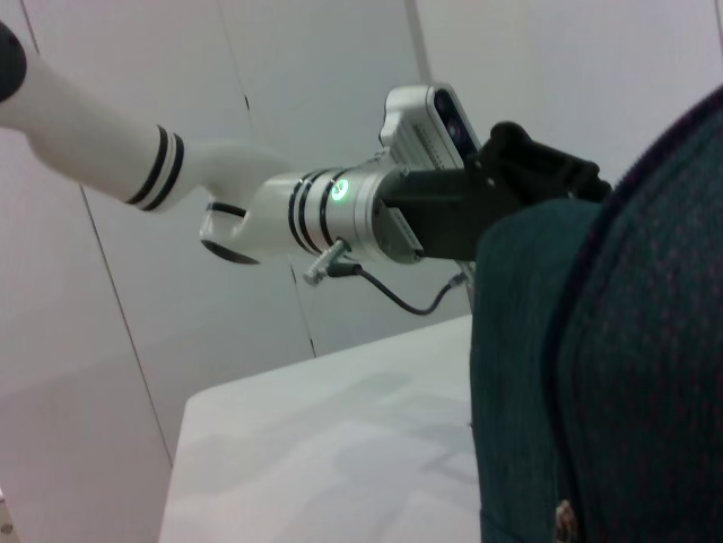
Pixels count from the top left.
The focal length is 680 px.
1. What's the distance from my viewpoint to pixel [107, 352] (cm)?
Around 144.3 cm.
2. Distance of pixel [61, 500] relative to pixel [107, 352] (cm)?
Around 34.1 cm.
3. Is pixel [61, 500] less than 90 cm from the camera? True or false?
False.
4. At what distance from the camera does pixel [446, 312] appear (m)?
Around 1.508 m.
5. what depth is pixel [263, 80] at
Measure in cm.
Around 136.2 cm.
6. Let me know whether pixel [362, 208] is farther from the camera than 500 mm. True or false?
False.
